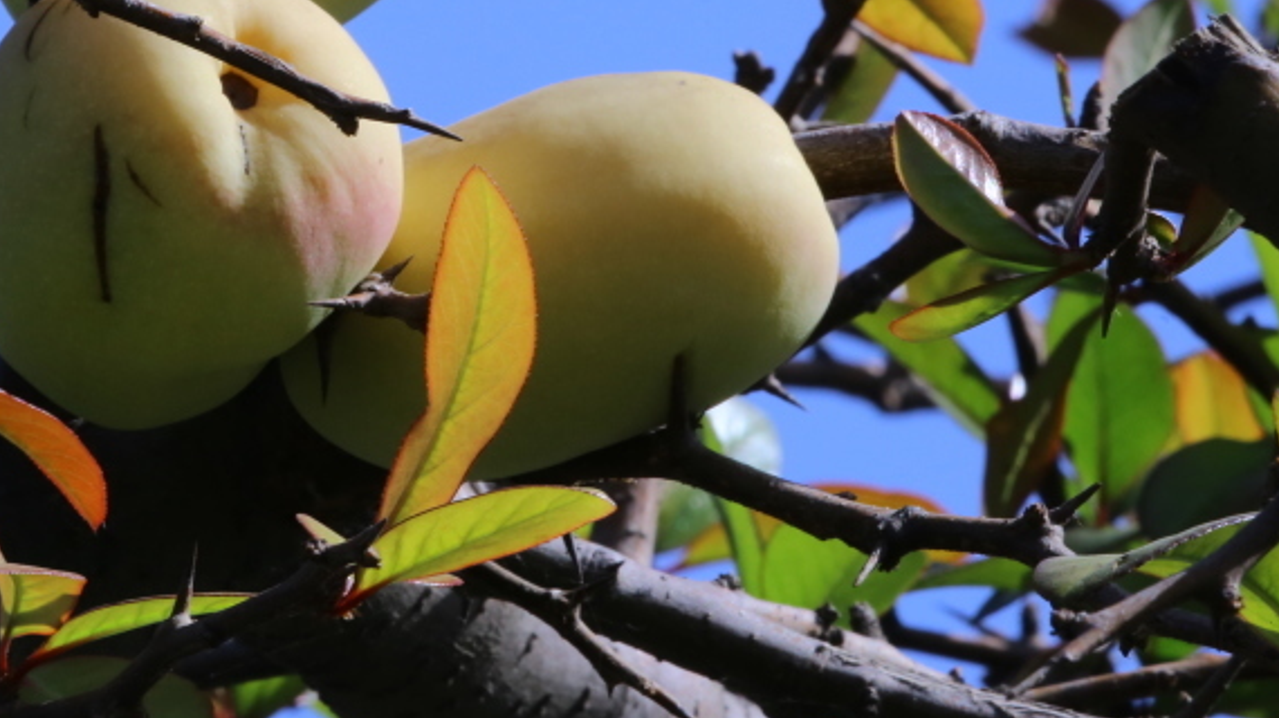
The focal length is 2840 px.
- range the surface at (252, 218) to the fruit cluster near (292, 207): 0.5 cm.
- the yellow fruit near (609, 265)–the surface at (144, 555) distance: 7.7 cm.
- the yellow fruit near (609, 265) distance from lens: 36.7 cm.
